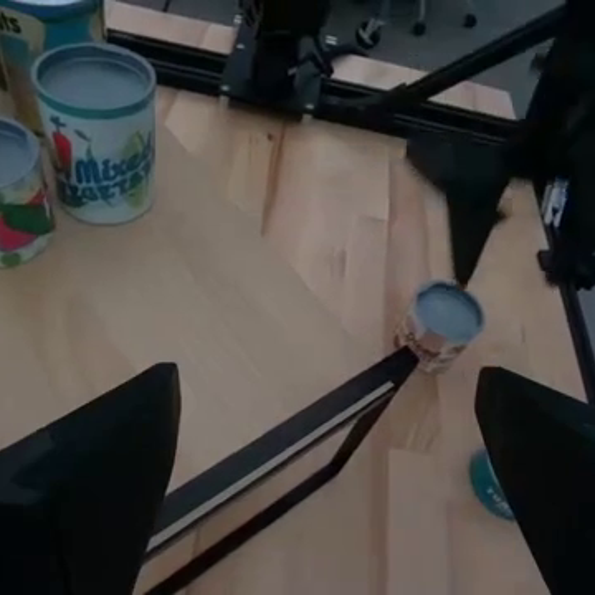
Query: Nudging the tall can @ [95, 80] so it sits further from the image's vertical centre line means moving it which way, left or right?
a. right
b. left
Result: b
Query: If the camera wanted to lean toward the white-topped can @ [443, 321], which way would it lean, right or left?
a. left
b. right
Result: b
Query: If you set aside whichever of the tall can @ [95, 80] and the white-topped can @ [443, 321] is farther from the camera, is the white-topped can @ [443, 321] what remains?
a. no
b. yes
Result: a
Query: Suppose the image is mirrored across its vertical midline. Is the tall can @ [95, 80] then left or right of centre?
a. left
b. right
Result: b
